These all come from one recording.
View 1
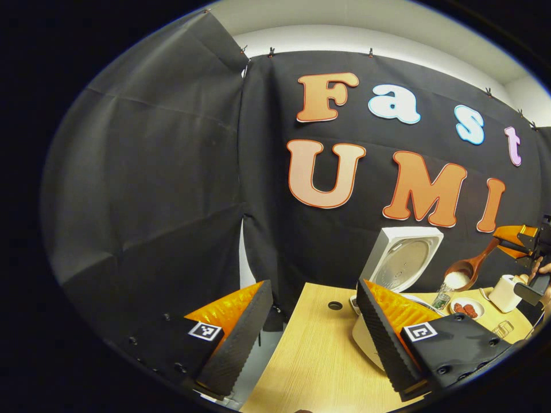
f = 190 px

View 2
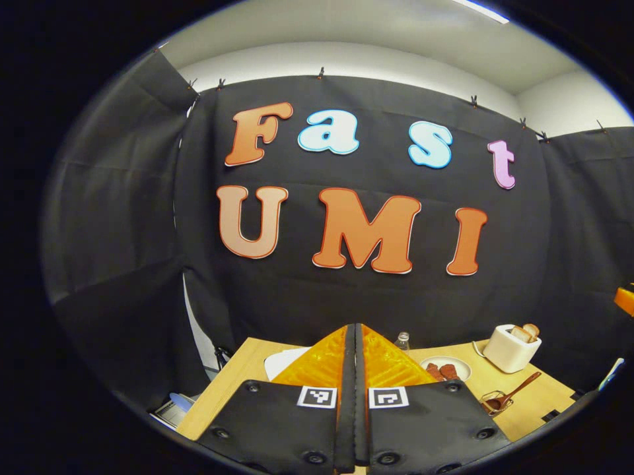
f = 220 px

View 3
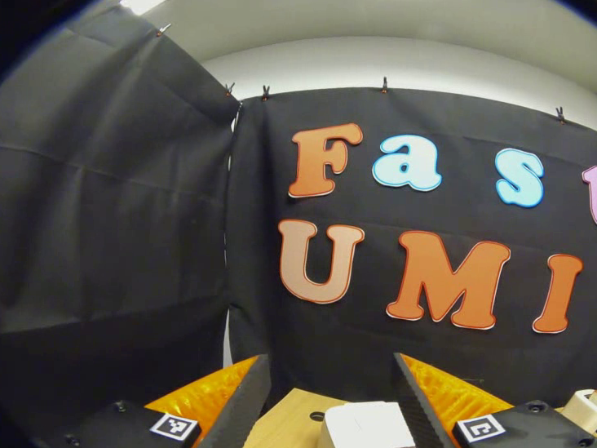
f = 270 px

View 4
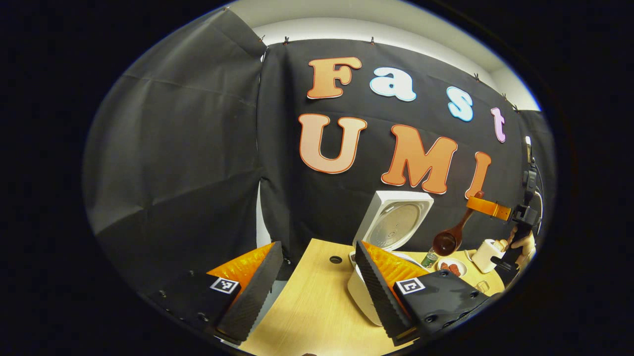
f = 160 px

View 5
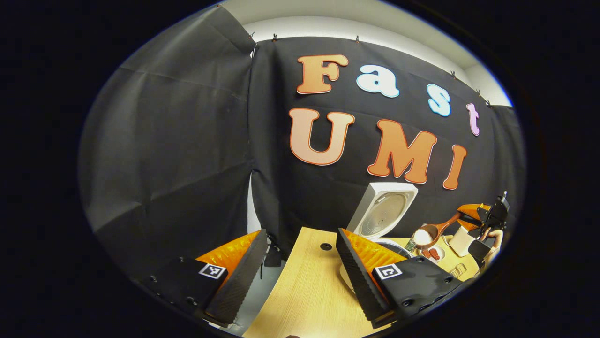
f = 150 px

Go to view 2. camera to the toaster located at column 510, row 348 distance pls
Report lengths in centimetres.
32.9
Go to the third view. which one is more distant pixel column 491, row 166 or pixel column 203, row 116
pixel column 203, row 116
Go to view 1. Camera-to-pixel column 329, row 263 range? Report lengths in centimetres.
81.5
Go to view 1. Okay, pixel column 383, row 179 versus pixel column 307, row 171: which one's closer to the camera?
pixel column 383, row 179
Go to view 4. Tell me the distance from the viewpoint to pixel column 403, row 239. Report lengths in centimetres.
46.8
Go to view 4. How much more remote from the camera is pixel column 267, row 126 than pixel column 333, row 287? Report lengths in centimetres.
34.4
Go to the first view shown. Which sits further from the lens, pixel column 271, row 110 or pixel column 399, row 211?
pixel column 271, row 110
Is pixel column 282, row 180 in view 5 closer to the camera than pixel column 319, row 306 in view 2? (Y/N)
N
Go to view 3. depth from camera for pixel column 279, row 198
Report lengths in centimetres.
103.0
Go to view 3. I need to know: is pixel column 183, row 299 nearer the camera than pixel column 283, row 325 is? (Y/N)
Y
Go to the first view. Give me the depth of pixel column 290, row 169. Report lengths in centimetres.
80.1
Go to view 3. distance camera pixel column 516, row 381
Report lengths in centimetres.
48.3
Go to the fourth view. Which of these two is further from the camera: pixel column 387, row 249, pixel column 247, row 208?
pixel column 247, row 208
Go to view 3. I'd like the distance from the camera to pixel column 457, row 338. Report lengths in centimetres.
62.8
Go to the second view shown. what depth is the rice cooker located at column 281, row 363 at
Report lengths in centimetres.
43.4
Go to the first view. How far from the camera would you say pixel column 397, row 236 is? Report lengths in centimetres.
31.8
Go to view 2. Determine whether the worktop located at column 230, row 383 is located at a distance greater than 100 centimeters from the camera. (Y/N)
N
